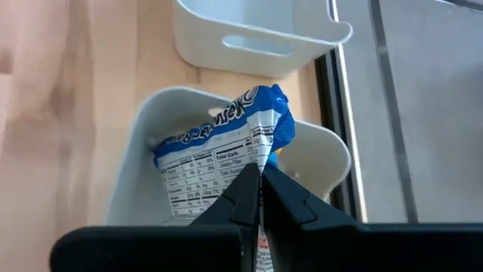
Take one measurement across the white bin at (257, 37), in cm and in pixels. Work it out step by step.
Physical size ≈ 13.5 cm
Opposite edges: (175, 38), (349, 38)
Apparent size = 349 − 175 = 174 px
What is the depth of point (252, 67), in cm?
22.7
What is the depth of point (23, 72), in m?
0.189
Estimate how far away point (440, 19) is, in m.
1.769
